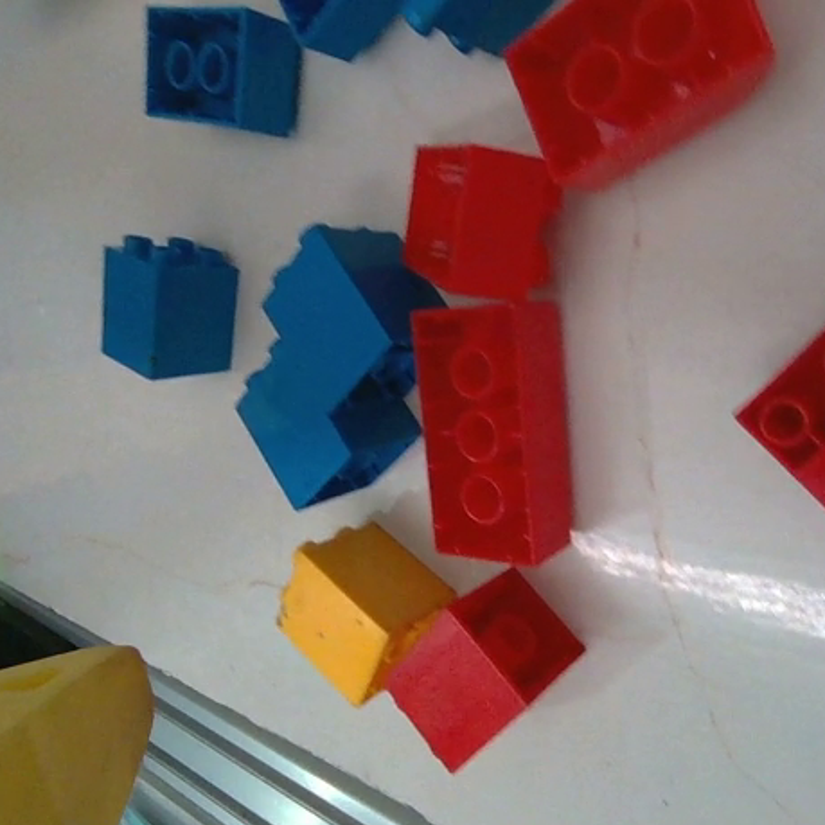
Right or left: which way to slide the gripper toward the blue brick at (227, 62)? -> left
How far left or right should I steer the arm to line up with the long red lego at (489, 360) in millimeters? -> left 2 mm
Please tell me if, in the camera image, the end effector must shift up or down to be aimed at the long red lego at (489, 360). -> up
Along the tool's pointing axis, how far past the tip is the blue brick at (227, 62) in millimeters? -> 158 mm
